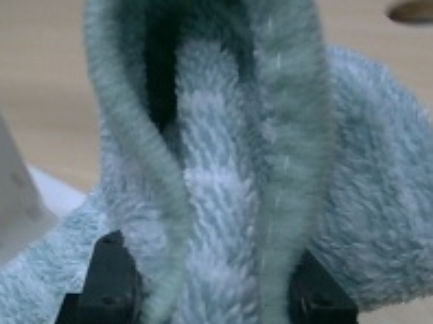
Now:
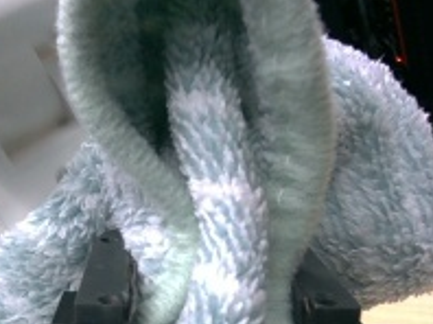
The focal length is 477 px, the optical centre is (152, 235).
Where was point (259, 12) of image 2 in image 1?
moved
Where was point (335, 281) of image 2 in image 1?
on the gripper
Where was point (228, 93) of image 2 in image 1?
moved
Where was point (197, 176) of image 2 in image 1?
moved
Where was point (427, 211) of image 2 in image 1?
moved
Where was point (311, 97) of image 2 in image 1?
moved
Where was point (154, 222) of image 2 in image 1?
moved
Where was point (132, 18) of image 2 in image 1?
moved
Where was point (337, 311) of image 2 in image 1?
on the gripper
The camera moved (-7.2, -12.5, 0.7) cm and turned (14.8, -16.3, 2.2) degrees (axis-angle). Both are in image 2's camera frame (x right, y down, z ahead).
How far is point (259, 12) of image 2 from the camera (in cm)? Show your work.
In image 1: it moved, so can't triangulate
Depth by eye ≈ 7.3 cm
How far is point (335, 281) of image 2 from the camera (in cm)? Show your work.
In image 1: it moves with the camera, so can't triangulate
Depth by eye ≈ 8.1 cm
